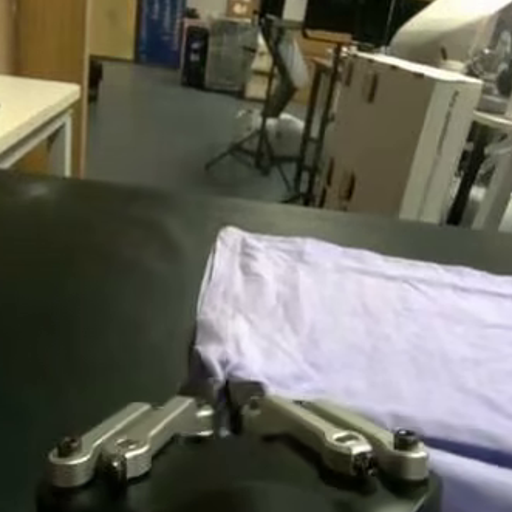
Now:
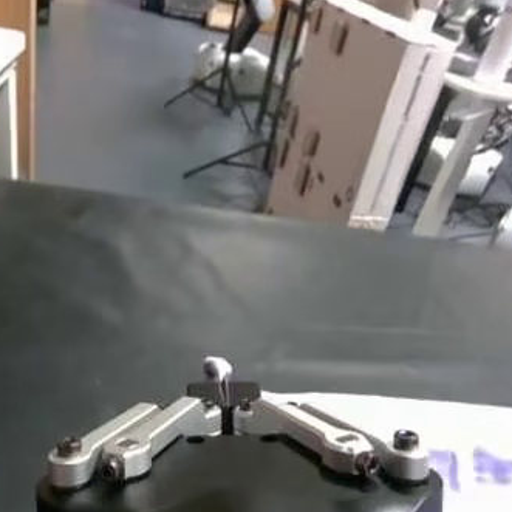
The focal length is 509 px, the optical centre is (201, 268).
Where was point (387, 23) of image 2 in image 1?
[415, 67]
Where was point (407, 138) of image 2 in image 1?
[442, 172]
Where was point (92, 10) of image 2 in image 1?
[136, 89]
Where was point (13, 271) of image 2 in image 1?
[74, 239]
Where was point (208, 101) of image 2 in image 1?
[246, 162]
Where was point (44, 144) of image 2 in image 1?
hidden
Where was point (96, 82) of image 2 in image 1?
[141, 148]
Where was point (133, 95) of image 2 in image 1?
[175, 158]
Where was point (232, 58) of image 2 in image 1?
[269, 121]
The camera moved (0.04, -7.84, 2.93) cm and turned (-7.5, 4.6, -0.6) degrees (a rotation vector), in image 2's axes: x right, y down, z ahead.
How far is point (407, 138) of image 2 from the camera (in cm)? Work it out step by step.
Match in image 1: (442, 172)
Lens distortion: small
Corrected for the turn = (442, 172) rotated by (7.5, -4.6, 0.6) degrees = (402, 108)
Shift in y = 108 - 138 = -30 px
Pixels from centre = 108 - 268 = -160 px
Depth = (focal length * move down - pixels from centre * move ahead) / shift = (509 * (-7.84) - (-160) * 2.93) / (-30) = (-3990.56 - (-468.8)) / (-30) = -3521.76 / (-30) = 117.4 cm
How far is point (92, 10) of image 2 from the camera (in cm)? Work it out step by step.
Match in image 1: (136, 89)
Lens distortion: small
Corrected for the turn = (136, 89) rotated by (7.5, -4.6, 0.6) degrees = (91, 6)
Shift in y = 6 - 10 = -4 px, too small to triangulate
Depth: about 538.8 cm
